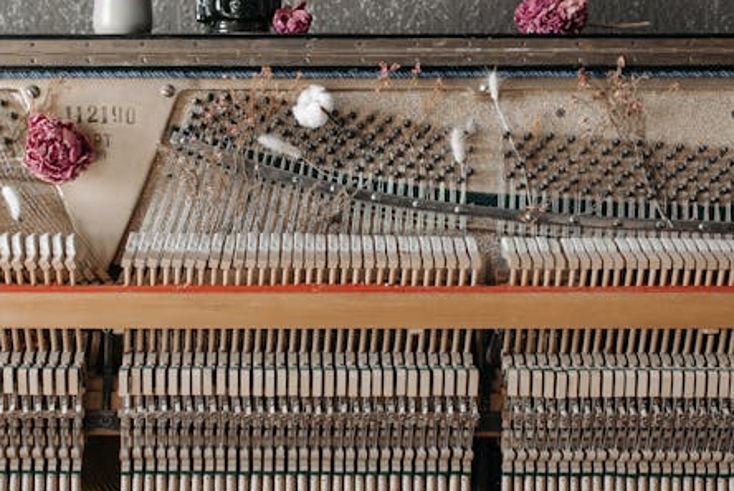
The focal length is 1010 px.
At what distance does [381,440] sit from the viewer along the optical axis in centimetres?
260

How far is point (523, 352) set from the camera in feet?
8.72

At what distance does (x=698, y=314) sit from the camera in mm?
2519

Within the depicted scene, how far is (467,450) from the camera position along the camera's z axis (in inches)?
103

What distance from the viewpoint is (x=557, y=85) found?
105 inches

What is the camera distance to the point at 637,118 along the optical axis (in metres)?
2.70

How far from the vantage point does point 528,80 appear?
264 cm

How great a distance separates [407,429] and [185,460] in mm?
564

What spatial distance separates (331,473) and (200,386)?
41cm

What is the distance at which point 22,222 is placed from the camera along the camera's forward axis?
2590mm

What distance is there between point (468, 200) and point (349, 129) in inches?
14.3

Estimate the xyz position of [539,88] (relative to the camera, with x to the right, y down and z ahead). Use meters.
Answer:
(0.44, -0.41, 2.66)

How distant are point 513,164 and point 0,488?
1.56 m

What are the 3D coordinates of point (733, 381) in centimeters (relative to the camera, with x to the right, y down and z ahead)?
(90, 33, 263)

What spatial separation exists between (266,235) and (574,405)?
2.89ft

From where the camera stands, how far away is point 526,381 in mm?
2593

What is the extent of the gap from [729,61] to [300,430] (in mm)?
1422

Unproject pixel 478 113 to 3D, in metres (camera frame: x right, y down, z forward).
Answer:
(0.29, -0.34, 2.66)
